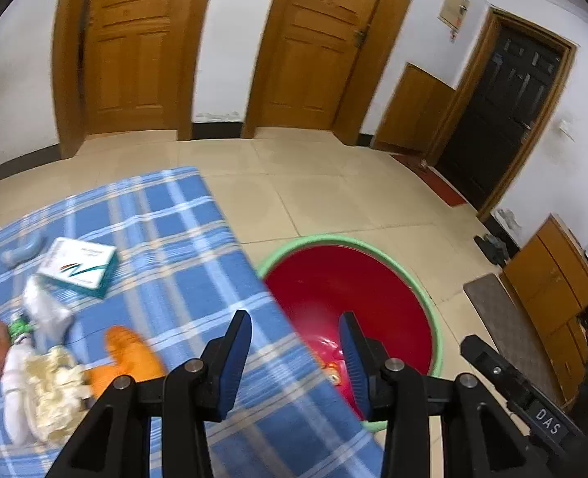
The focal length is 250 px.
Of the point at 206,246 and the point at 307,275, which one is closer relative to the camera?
the point at 206,246

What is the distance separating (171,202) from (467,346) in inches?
13.19

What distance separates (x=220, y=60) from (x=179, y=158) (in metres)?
0.649

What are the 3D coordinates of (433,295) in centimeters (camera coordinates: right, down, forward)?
(66.2, 26.0, 104.7)

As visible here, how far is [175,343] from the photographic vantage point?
176mm

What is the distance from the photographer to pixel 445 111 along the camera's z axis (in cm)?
195.2

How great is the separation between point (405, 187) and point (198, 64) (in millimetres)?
1651

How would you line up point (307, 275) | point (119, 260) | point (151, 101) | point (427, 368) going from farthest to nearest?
1. point (151, 101)
2. point (307, 275)
3. point (427, 368)
4. point (119, 260)

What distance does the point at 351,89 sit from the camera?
6.005 ft

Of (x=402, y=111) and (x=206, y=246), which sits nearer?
(x=206, y=246)

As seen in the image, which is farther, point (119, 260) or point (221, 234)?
point (221, 234)

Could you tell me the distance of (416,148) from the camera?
7.480 feet

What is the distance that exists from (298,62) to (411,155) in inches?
58.23

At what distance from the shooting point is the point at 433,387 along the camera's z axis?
2.51 inches

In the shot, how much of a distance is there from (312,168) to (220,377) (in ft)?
5.199

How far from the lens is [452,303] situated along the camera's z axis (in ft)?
3.399

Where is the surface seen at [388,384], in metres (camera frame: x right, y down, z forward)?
(0.030, 0.046, 0.067)

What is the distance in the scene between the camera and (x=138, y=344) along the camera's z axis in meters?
0.142

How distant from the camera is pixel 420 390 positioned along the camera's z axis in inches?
2.30

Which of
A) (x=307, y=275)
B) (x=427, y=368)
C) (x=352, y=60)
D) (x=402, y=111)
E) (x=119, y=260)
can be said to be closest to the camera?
(x=119, y=260)

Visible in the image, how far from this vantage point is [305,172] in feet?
4.975

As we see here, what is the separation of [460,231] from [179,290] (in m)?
1.883

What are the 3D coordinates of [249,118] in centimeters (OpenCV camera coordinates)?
(-30.4, -82.7, 158.3)
